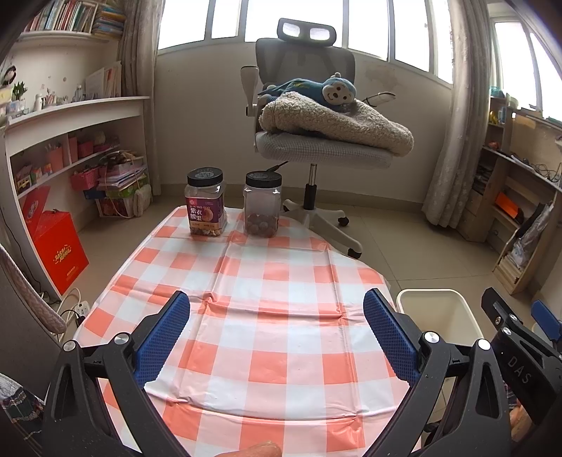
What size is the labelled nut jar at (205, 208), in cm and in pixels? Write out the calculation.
Actual size: about 18.4 cm
Endpoints: (203, 167), (207, 235)
Size in pixels = sqrt((207 - 203)^2 + (235 - 167)^2) = 68 px
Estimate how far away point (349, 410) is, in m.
0.22
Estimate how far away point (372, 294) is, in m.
0.10
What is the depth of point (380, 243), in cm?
109.1
